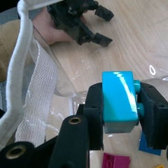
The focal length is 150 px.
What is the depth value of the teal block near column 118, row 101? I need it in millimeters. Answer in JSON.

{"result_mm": 89}

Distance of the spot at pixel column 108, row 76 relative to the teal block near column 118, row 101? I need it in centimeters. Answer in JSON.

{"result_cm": 2.1}

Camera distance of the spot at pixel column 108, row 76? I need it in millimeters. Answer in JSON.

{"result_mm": 103}

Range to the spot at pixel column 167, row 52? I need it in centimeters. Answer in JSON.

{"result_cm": 28.4}

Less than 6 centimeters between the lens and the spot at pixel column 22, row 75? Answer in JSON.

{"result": false}

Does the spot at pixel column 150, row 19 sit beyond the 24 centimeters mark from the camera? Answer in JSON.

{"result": true}

